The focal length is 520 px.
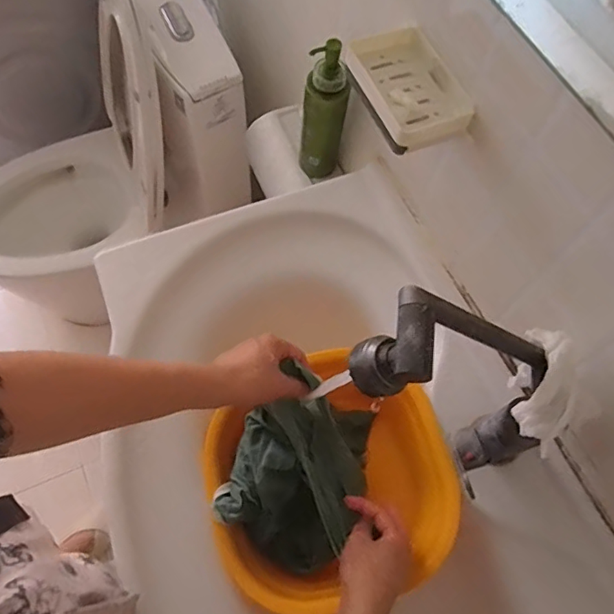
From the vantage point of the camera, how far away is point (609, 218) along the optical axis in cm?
41.8

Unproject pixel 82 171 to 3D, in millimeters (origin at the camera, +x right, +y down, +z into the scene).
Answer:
(-592, -358, 1376)

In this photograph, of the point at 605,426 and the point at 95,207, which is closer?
the point at 605,426

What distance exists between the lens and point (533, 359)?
462mm

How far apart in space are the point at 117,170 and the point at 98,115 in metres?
0.235

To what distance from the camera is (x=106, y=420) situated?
410 mm

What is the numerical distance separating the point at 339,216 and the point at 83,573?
0.534 meters

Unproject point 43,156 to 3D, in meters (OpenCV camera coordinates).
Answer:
(-0.680, -0.388, 1.350)

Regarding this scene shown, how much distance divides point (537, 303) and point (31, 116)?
4.689 feet

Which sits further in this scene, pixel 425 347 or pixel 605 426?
pixel 605 426

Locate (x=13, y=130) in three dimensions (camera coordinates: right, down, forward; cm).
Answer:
(-80.6, -48.5, 143.5)

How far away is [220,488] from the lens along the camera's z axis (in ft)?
1.968

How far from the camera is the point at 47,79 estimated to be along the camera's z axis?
136.5 centimetres

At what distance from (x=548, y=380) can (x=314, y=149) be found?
0.535 m

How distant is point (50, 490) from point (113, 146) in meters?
0.916

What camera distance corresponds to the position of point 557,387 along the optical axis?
0.448 meters

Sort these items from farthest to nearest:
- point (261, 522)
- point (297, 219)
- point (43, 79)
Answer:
point (43, 79) > point (297, 219) > point (261, 522)

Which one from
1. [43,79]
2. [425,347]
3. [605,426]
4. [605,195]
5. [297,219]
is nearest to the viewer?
[425,347]

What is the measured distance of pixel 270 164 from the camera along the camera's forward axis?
0.995 metres

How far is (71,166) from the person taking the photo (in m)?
1.366

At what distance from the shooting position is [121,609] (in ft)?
1.600

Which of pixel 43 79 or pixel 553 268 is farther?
pixel 43 79

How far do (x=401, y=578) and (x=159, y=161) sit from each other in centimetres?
90.1
